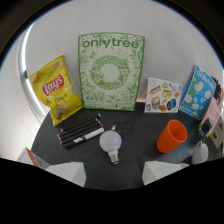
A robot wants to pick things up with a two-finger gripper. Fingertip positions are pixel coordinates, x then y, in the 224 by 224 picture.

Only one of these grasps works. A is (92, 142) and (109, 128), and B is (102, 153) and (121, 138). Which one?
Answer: B

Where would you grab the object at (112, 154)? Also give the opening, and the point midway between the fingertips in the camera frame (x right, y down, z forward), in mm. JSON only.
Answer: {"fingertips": [[98, 150], [123, 140]], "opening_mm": 73, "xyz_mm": [-1, 86, 215]}

